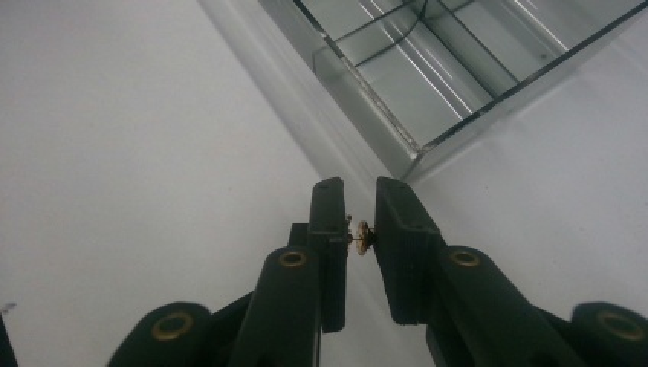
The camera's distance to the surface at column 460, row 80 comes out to 15.5 cm.
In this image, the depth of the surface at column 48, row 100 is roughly 15.7 cm.
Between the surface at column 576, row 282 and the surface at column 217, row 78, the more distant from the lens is the surface at column 217, row 78.
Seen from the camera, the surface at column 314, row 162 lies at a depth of 14.9 cm.
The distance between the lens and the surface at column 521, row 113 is 15.7 cm.
